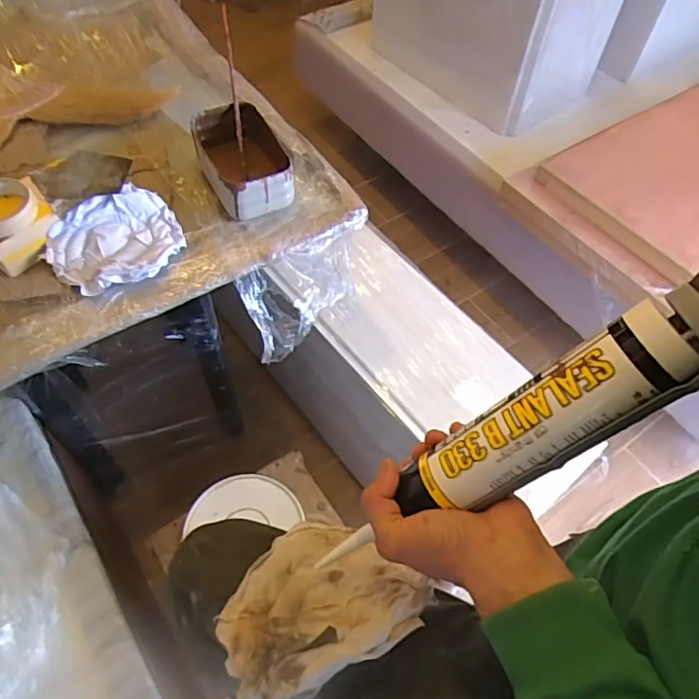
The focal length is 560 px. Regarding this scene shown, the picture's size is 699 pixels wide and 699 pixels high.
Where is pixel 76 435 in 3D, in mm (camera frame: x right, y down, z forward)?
(-532, 168, 1094)

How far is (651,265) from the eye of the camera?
114.2 centimetres

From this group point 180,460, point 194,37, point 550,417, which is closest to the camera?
point 550,417

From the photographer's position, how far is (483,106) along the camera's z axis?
1.744m

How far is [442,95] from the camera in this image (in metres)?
1.655

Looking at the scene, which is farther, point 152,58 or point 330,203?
point 152,58

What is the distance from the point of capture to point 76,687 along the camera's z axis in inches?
28.63

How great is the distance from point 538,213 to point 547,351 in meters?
0.470

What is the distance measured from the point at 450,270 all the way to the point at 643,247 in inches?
23.81

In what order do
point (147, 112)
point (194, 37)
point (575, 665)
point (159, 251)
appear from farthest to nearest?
point (194, 37) → point (147, 112) → point (159, 251) → point (575, 665)

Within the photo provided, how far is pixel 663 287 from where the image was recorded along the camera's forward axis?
3.664ft

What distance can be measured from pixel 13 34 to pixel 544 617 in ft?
4.315

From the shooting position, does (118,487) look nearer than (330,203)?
No

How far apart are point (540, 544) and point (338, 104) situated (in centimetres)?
151.8

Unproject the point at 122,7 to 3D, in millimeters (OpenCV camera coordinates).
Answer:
(-438, -660, 1083)

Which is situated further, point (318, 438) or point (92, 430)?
point (318, 438)

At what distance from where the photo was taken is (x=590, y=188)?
49.80 inches

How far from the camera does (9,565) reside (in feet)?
2.555

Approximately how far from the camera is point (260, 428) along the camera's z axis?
4.400 ft

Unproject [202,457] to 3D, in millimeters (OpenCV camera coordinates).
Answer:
(-349, 254, 1329)

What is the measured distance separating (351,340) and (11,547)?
2.065ft

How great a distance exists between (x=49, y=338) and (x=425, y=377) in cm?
60.6

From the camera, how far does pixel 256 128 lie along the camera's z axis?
0.861 meters
